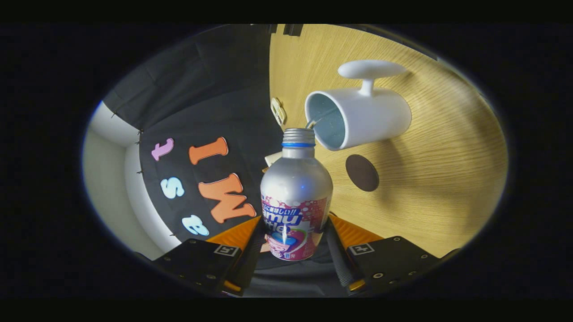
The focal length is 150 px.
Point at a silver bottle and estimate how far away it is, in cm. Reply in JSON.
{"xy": [297, 180], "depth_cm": 10.1}
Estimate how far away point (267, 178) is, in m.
0.11
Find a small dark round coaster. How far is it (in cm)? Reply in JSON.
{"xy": [361, 170], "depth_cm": 23.8}
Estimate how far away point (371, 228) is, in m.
0.27
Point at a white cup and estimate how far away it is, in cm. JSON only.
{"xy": [367, 114], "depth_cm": 9.2}
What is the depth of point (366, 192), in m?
0.25
